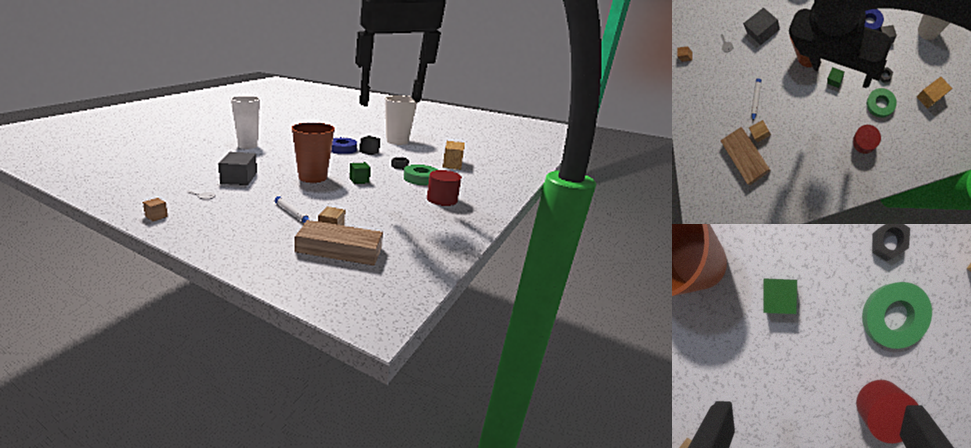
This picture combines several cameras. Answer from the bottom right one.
Along the approach direction, how far is the nut past the fingertips? 18.4cm.
Check whether the end effector's approach axis comes within 3.4cm of the cube at (779, 296). No.
Determine the lateral and vertical displacement of the end effector required to align it with the nut in the gripper's own frame. 9.1cm to the right, 8.6cm up.
